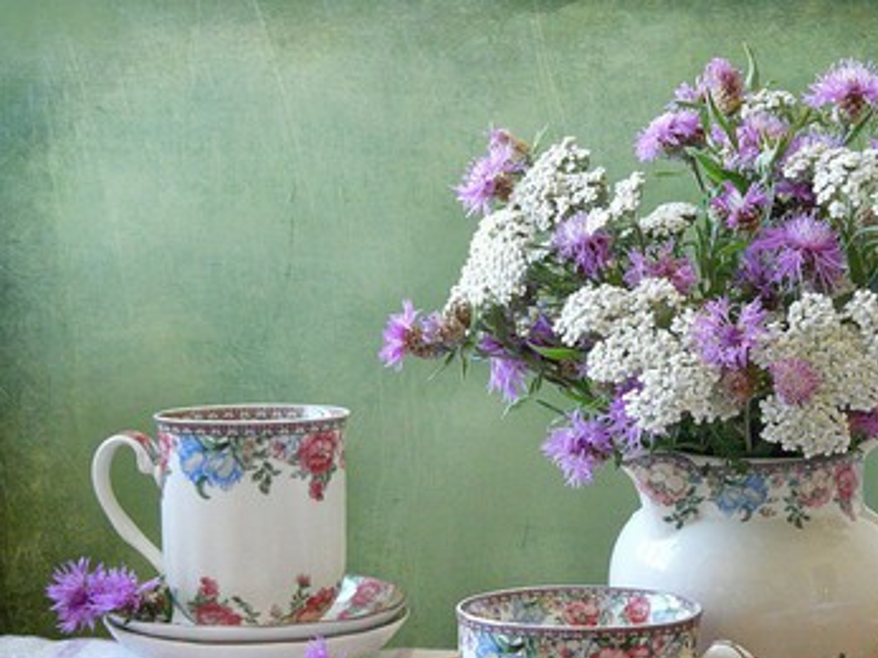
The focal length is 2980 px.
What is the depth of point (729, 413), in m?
1.283
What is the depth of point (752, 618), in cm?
132.6
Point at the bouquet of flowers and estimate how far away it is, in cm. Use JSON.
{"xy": [745, 282], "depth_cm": 131.8}
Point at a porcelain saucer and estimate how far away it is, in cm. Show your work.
Location: (251, 651)
Endpoints: (122, 646), (385, 644)
Size in pixels = √((385 - 122)² + (646 - 644)²) = 263 px
Actual size ≈ 13.0 cm
Depth = focal length · actual size / size in pixels = 2980 · 13.0 / 263 = 147.3 cm
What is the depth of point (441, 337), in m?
1.356
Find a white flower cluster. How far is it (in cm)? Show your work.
Location: (643, 353)
Endpoints: (583, 289), (712, 418)
Size in pixels = √((712 - 583)² + (418 - 289)²) = 182 px
Actual size ≈ 7.8 cm
Depth = focal length · actual size / size in pixels = 2980 · 7.8 / 182 = 127.7 cm
